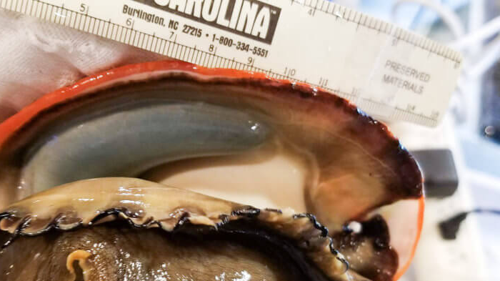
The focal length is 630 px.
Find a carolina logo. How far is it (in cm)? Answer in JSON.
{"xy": [201, 1], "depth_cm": 15.2}
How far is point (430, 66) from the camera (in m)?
0.18
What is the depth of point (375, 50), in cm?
16.7
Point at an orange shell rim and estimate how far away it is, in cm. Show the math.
Position in the image: (162, 71)
Opposite edges: (1, 122), (422, 199)
Size in pixels = sqrt((422 - 1)^2 + (199 - 122)^2) = 428 px
True size ≈ 10.3 cm
Depth = focal length * true size / size in pixels = 630 * 10.3 / 428 = 15.2 cm
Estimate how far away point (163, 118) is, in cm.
15.5
